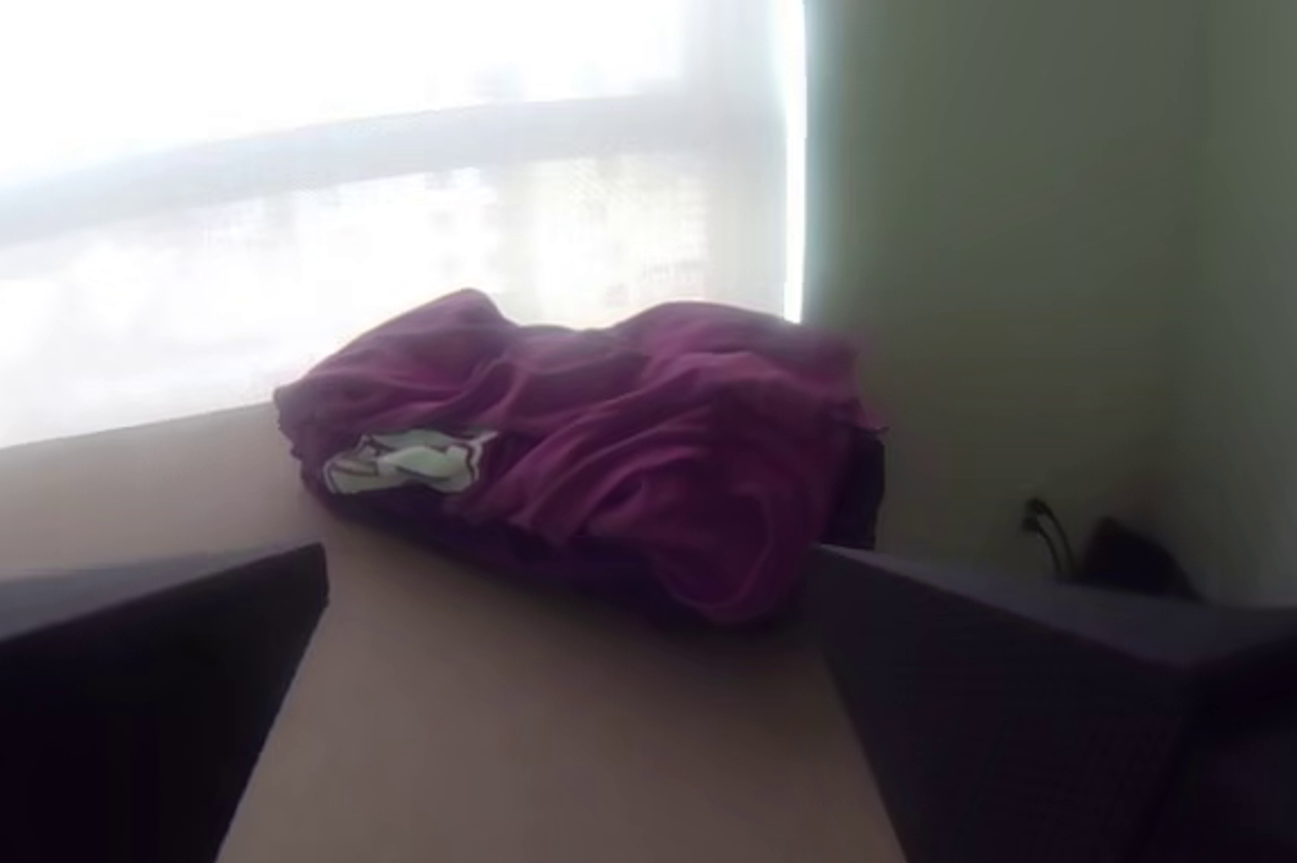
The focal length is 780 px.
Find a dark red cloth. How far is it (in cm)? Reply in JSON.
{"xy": [685, 430], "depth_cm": 26.5}
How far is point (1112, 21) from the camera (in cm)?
88.3
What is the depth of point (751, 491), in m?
0.248
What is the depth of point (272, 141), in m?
0.675
